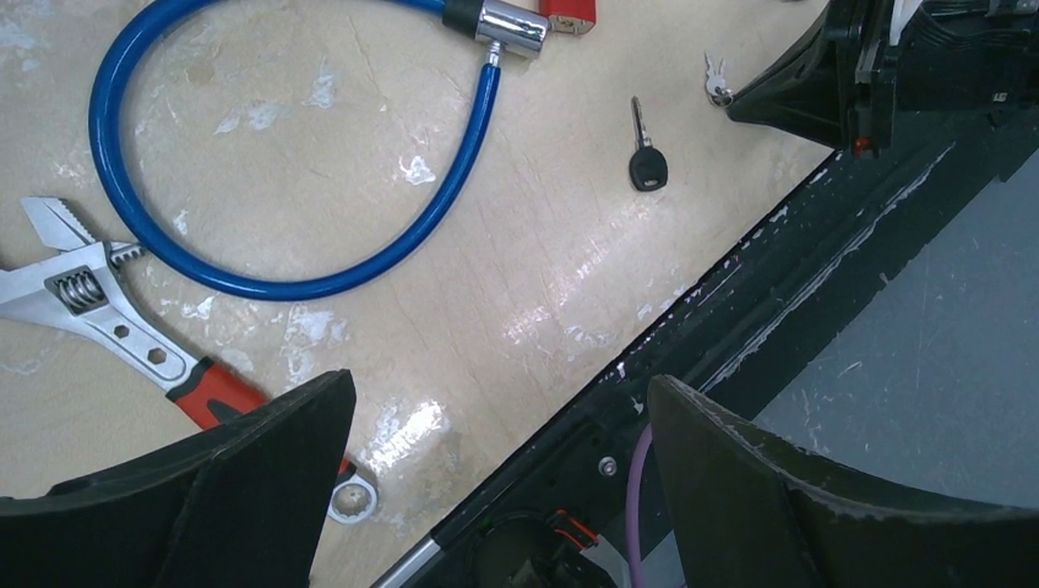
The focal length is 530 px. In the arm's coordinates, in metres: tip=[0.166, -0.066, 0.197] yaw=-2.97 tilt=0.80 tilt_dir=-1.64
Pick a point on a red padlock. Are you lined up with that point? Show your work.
Red padlock: at (575, 25)
Spot straight below the gripper: (438, 314)
Error right in the image: about 0.082 m
Error up in the image: about 0.179 m
Image right, in the arm's axes = (cos(yaw), sin(yaw)) = (cos(-2.97), sin(-2.97)) = (-0.985, -0.171)
Image up, in the arm's axes = (-sin(yaw), cos(yaw)) = (0.171, -0.985)
Move = error right * image right + error up * image up = 0.082 * (-0.985, -0.171) + 0.179 * (0.171, -0.985) = (-0.050, -0.190) m
Target = tip + move = (0.166, -0.066) + (-0.050, -0.190) = (0.116, -0.256) m
Distance to move = sqrt((-0.050)^2 + (-0.190)^2) = 0.196 m
Lined up (within 0.02 m)? 0.196 >= 0.02, so no
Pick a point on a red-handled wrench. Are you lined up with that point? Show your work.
Red-handled wrench: at (66, 293)
Spot straight below the gripper: (438, 314)
Error right in the image: about -0.188 m
Error up in the image: about 0.015 m
Image right, in the arm's axes = (cos(yaw), sin(yaw)) = (cos(-2.97), sin(-2.97)) = (-0.985, -0.171)
Image up, in the arm's axes = (-sin(yaw), cos(yaw)) = (0.171, -0.985)
Move = error right * image right + error up * image up = -0.188 * (-0.985, -0.171) + 0.015 * (0.171, -0.985) = (0.188, 0.017) m
Target = tip + move = (0.166, -0.066) + (0.188, 0.017) = (0.354, -0.049) m
Distance to move = sqrt(0.188^2 + 0.017^2) = 0.189 m
Lined up (within 0.02 m)? 0.189 >= 0.02, so no
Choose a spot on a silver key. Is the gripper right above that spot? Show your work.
Silver key: at (719, 92)
Spot straight below the gripper: (438, 314)
Error right in the image: about 0.196 m
Error up in the image: about 0.153 m
Image right, in the arm's axes = (cos(yaw), sin(yaw)) = (cos(-2.97), sin(-2.97)) = (-0.985, -0.171)
Image up, in the arm's axes = (-sin(yaw), cos(yaw)) = (0.171, -0.985)
Move = error right * image right + error up * image up = 0.196 * (-0.985, -0.171) + 0.153 * (0.171, -0.985) = (-0.167, -0.184) m
Target = tip + move = (0.166, -0.066) + (-0.167, -0.184) = (-0.001, -0.250) m
Distance to move = sqrt((-0.167)^2 + (-0.184)^2) = 0.248 m
Lined up (within 0.02 m)? 0.248 >= 0.02, so no
